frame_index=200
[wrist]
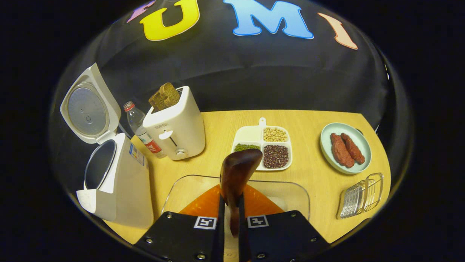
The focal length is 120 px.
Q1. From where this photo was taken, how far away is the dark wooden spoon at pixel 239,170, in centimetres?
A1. Estimated at 7.7cm.

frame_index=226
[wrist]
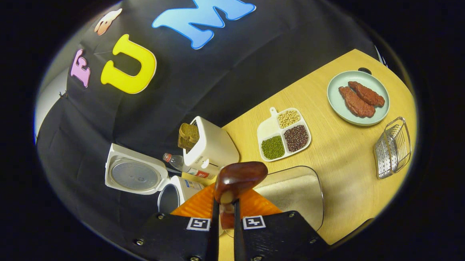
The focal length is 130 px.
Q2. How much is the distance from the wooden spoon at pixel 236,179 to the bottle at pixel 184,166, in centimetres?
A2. I get 36.8cm.

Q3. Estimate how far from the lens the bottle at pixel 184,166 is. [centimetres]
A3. 39.0cm.

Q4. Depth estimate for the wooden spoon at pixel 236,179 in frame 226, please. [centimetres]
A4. Looks like 7.6cm.

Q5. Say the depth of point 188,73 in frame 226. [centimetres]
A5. Depth: 46.1cm.

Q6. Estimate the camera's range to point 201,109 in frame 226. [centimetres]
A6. Around 59.9cm.

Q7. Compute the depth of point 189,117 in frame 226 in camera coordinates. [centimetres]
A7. It's 63.1cm away.

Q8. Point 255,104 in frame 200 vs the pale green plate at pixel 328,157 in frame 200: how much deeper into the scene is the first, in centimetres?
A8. Something like 29.9cm.

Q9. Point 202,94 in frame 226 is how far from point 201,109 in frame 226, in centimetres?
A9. I get 8.9cm.

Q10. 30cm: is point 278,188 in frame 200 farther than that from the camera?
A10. no

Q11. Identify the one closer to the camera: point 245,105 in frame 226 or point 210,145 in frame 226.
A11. Closer: point 210,145 in frame 226

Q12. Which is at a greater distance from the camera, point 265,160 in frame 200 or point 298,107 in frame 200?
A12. I'd go with point 298,107 in frame 200.

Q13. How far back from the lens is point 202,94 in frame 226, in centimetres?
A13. That's 54.2cm.

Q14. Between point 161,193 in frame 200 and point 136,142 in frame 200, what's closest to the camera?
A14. Looks like point 161,193 in frame 200.

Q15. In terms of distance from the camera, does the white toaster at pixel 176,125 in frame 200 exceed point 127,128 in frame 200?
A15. no

